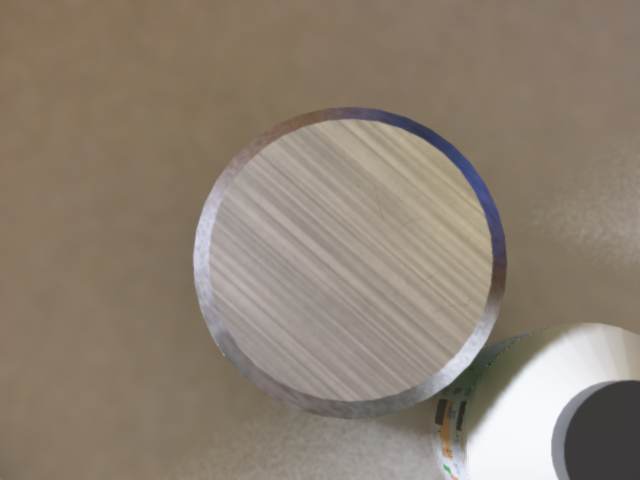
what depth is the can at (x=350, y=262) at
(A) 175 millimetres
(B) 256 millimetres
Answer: B
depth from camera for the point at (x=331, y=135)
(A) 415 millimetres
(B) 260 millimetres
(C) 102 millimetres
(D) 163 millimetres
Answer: B
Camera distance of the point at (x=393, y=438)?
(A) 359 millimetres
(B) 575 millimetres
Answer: A
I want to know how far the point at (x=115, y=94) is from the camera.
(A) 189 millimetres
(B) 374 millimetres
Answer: B
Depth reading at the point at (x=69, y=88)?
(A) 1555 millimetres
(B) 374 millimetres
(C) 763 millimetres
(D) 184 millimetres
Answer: B
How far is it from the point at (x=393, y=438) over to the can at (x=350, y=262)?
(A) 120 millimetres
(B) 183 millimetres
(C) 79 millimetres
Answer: A
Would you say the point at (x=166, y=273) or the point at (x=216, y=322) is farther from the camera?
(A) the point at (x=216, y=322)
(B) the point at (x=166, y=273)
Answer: B
